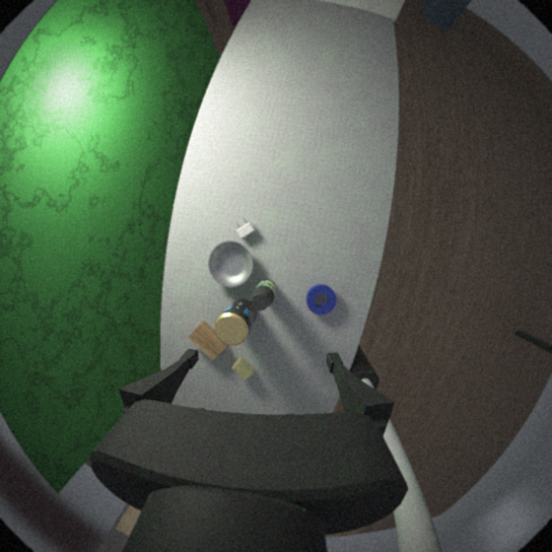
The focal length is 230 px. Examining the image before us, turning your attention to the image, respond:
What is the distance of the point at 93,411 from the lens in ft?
1.659

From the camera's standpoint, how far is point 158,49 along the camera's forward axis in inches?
16.07

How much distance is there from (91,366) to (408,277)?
1733 mm

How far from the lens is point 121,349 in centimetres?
69.6

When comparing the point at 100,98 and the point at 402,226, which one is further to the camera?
the point at 402,226

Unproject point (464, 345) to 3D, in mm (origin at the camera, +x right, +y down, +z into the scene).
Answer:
(1595, 587, 1400)

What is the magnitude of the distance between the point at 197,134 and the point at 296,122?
0.245 meters

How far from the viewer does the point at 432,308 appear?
54.33 inches

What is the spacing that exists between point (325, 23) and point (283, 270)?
0.810m

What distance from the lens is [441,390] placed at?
147.1 cm

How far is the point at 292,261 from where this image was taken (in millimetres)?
504

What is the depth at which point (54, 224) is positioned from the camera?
1.127 ft

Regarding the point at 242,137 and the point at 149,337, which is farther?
the point at 149,337

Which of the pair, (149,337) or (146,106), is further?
(149,337)

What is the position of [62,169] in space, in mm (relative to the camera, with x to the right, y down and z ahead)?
(-492, -246, 318)

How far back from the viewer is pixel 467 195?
1.236 m

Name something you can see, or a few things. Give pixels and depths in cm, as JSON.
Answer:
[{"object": "bowl", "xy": [230, 263], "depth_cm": 51.0}, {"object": "block", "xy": [207, 340], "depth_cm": 51.6}, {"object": "bottle", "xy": [263, 295], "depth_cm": 38.9}, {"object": "plug", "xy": [245, 229], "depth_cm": 48.3}, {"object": "can", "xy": [236, 322], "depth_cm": 40.5}]

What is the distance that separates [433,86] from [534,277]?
2105mm
